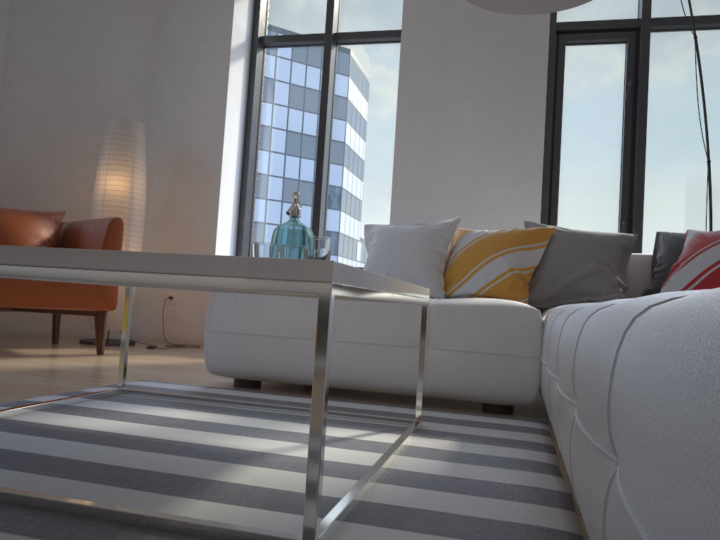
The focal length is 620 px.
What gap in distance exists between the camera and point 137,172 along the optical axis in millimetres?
4291

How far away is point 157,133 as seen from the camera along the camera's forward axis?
480 cm

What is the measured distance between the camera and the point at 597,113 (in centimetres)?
447

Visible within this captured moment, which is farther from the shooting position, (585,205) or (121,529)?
(585,205)

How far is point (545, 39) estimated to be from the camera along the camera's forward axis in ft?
13.6

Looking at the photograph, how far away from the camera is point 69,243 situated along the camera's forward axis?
3830 mm

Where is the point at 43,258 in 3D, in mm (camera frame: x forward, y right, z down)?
(1059, -538, -20)

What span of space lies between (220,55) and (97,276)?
13.4ft

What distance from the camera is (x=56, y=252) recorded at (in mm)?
1054

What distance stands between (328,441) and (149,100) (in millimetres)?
3947

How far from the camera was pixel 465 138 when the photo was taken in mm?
4223

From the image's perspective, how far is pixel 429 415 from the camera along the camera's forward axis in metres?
2.17

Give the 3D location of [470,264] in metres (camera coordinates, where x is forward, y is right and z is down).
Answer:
(2.95, 0.52, -0.03)

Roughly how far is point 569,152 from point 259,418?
135 inches

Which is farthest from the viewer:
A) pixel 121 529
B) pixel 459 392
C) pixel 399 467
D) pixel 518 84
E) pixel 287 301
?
pixel 518 84

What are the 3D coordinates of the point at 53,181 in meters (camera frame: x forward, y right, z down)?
(4.48, -2.20, -0.64)

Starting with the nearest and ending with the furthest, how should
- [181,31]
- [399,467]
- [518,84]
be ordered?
[399,467] < [518,84] < [181,31]

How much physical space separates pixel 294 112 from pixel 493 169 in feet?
5.82

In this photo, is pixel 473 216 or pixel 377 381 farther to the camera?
pixel 473 216

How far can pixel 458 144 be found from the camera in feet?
13.9

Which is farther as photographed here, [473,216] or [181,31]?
[181,31]

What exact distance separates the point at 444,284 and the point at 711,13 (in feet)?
10.0

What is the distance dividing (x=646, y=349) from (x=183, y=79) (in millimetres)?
4793
